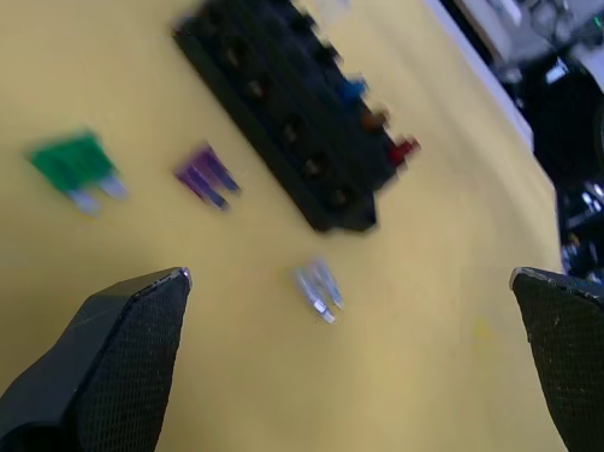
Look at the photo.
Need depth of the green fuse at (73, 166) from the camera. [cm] About 11.7 cm
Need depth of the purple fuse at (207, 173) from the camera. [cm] About 15.2 cm
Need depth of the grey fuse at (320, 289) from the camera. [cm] About 16.3 cm
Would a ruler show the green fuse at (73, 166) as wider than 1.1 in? No
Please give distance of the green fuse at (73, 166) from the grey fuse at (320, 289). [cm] About 8.5 cm
